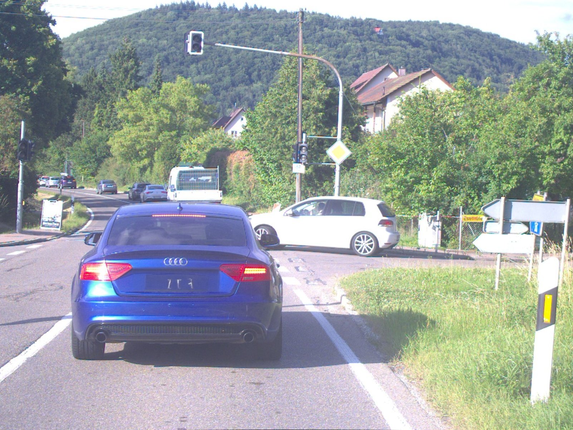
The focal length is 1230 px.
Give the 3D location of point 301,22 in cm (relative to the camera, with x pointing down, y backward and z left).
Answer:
(-922, -5919, -74)

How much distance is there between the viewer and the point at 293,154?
6107 cm

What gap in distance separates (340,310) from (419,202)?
22.0 meters

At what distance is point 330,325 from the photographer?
1408cm

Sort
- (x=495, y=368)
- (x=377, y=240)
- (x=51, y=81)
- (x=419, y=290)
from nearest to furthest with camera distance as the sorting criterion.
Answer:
(x=495, y=368) → (x=419, y=290) → (x=377, y=240) → (x=51, y=81)

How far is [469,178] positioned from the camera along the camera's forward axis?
118 ft

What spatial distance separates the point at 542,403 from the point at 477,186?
27953 millimetres

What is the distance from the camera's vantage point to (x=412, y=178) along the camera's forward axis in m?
36.1

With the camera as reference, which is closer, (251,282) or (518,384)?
(518,384)

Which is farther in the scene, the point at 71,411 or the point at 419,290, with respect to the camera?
the point at 419,290

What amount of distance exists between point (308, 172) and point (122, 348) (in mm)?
49582

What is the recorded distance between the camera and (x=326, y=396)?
29.8ft

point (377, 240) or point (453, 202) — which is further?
point (453, 202)

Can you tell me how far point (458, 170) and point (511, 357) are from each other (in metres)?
26.0

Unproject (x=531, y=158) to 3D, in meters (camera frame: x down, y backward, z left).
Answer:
(-1.58, -34.66, -6.91)

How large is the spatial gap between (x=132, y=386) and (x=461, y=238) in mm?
27554

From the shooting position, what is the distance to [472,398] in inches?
330

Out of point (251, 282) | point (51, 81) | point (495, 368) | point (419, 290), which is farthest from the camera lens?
point (51, 81)

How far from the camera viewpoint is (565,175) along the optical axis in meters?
35.0

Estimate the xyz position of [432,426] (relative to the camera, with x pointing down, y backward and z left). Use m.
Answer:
(1.37, -8.05, -0.96)

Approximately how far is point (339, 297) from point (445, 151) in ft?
61.8

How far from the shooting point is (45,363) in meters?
10.6

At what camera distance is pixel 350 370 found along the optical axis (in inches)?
414
